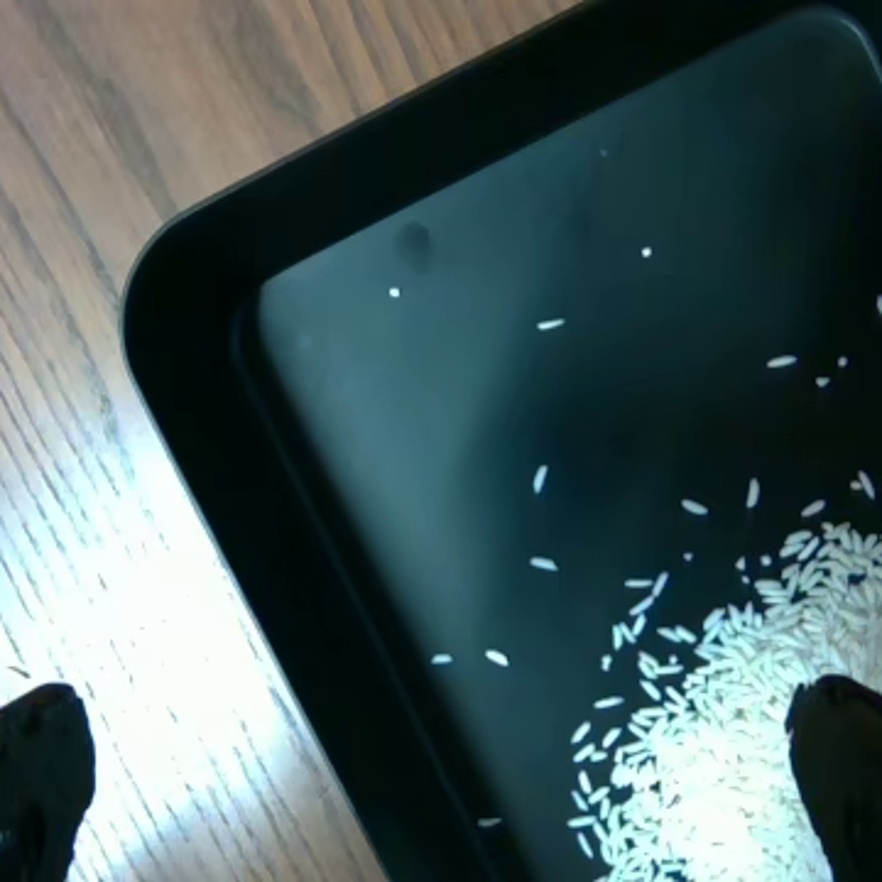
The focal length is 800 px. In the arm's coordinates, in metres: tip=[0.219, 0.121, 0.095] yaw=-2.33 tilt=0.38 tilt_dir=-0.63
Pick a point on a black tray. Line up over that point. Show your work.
Black tray: pixel (851, 150)
Going straight down, the gripper lands at: (451, 548)
Offset right in the image ≈ 0.091 m
Offset up in the image ≈ 0.095 m
Image right, in the arm's axes = (cos(yaw), sin(yaw)) = (cos(-2.33), sin(-2.33)) = (-0.688, -0.725)
Image up, in the arm's axes = (-sin(yaw), cos(yaw)) = (0.725, -0.688)
Move = offset right · image right + offset up · image up = 0.091 · (-0.688, -0.725) + 0.095 · (0.725, -0.688) = (0.006, -0.131) m
New position = tip + move = (0.219, 0.121) + (0.006, -0.131) = (0.225, -0.010) m
Distance to move = √(0.006² + (-0.131)²) = 0.131 m
Lined up already (within 0.02 m)? 0.131 ≥ 0.02, so no
